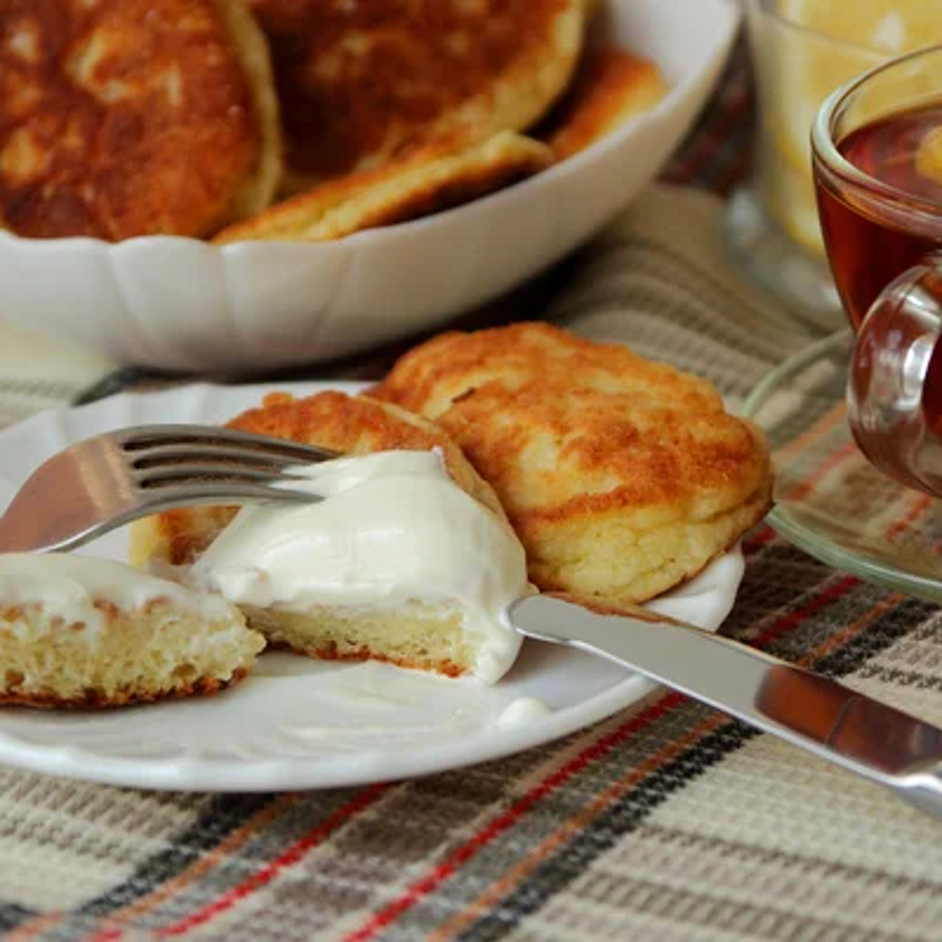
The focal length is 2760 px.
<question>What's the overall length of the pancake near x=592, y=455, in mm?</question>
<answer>76mm</answer>
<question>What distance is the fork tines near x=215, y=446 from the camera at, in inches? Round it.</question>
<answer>22in</answer>
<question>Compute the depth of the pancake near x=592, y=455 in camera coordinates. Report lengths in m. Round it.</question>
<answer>0.55m</answer>
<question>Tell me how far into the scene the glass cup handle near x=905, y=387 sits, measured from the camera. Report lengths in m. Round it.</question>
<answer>0.51m</answer>
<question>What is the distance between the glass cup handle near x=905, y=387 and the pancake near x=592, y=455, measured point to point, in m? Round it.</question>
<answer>0.07m</answer>
